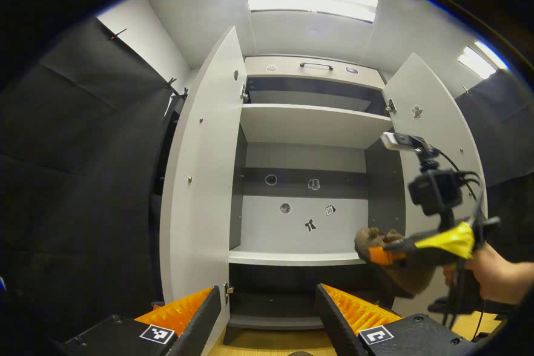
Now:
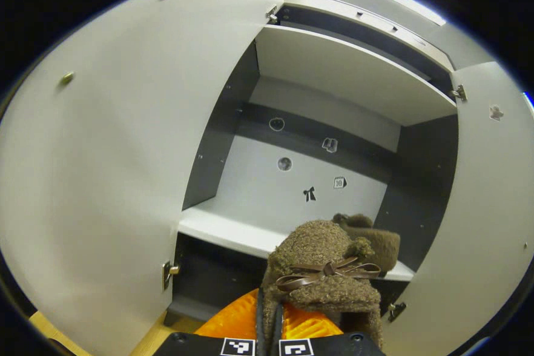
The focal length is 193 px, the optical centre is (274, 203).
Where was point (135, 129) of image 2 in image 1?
[206, 195]
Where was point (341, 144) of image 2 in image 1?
[322, 181]
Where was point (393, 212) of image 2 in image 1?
[377, 218]
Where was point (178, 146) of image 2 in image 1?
[221, 204]
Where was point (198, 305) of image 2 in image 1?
[248, 317]
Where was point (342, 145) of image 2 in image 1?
[323, 181]
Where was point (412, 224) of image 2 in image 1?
[391, 220]
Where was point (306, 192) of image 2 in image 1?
[307, 224]
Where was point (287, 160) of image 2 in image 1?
[286, 204]
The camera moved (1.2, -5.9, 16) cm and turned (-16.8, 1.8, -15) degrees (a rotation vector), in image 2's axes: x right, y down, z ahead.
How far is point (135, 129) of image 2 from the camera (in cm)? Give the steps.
In image 1: (206, 195)
Lens distortion: too large to triangulate
Estimated depth ≈ 11.6 cm
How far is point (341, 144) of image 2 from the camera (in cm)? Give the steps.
In image 1: (322, 181)
Lens distortion: too large to triangulate
Estimated depth ≈ 52.7 cm
